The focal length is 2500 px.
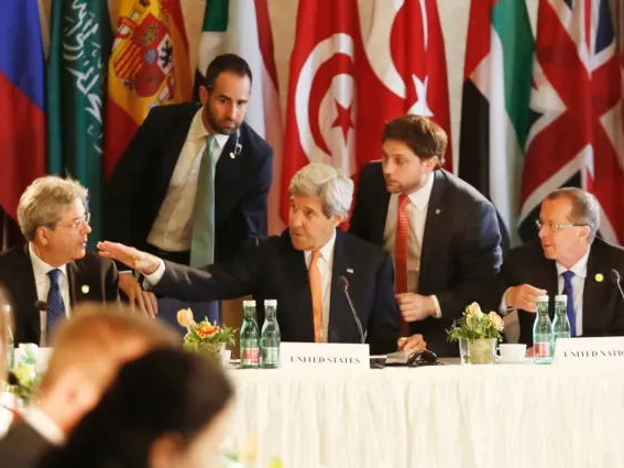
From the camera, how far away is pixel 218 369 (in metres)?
2.42

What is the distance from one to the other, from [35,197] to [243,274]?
37.4 inches

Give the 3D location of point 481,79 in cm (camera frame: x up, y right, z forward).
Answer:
(77, 85, 1251)

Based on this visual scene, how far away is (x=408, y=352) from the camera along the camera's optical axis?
28.1 ft

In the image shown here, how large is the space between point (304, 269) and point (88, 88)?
2.86 meters

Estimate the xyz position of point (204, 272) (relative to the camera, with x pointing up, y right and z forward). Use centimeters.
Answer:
(-14, -41, 938)

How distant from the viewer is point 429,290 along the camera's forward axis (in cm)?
1001

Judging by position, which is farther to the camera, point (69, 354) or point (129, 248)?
point (129, 248)

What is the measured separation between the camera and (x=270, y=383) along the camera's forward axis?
25.0 ft

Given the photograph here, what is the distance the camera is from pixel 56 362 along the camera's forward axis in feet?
9.13

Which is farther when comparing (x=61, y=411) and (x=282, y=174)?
(x=282, y=174)

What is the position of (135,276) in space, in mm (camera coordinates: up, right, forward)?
(-163, -669, 9486)

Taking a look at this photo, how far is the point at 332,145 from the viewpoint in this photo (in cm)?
1241

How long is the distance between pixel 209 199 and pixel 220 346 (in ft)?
10.6

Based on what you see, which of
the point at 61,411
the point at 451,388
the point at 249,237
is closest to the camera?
the point at 61,411

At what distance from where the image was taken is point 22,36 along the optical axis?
11746mm

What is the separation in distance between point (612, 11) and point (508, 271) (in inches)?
135

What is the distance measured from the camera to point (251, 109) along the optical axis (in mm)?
12040

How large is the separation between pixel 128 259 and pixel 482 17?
429 centimetres

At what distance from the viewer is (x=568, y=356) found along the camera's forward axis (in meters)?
8.12

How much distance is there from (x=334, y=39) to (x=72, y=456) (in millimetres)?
10144

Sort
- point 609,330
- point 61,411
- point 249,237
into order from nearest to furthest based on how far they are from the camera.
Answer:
point 61,411 → point 609,330 → point 249,237
